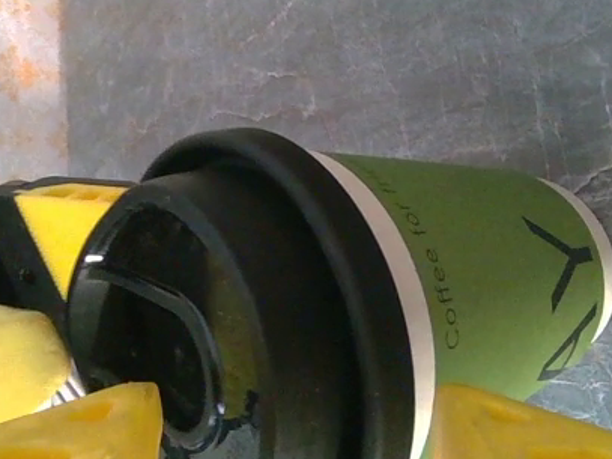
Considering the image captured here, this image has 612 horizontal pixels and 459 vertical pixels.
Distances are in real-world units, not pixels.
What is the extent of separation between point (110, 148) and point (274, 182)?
1.373 ft

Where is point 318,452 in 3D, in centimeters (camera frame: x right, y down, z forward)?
(0.2, 3.5, 9.5)

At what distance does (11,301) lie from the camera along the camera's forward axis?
0.198 m

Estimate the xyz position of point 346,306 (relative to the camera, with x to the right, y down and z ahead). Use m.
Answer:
(0.006, 0.012, 0.095)

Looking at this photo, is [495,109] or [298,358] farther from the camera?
[495,109]

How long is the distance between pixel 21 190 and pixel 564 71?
0.179 metres

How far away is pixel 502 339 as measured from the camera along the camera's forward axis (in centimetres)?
11.9

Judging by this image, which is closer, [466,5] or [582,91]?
[582,91]

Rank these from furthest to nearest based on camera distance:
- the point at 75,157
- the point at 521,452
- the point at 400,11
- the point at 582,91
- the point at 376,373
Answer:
the point at 75,157 → the point at 400,11 → the point at 582,91 → the point at 376,373 → the point at 521,452

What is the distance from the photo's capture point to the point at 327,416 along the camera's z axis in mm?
94

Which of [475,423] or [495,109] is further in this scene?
[495,109]

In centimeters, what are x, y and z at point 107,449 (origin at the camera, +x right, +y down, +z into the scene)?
(-2.4, 2.6, 7.1)

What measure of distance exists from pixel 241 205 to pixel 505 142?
124 millimetres

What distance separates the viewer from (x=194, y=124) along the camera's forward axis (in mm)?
365

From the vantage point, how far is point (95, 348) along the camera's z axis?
133 millimetres

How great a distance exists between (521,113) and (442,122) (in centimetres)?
3.2

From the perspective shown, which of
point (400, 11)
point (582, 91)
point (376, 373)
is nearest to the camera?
point (376, 373)

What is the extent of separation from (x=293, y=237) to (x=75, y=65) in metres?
0.526

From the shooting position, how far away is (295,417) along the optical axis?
9.1cm

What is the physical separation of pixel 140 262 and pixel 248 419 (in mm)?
40

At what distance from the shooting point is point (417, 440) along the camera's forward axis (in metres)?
0.103

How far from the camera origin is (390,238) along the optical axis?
0.103 meters

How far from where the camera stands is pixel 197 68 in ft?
1.171
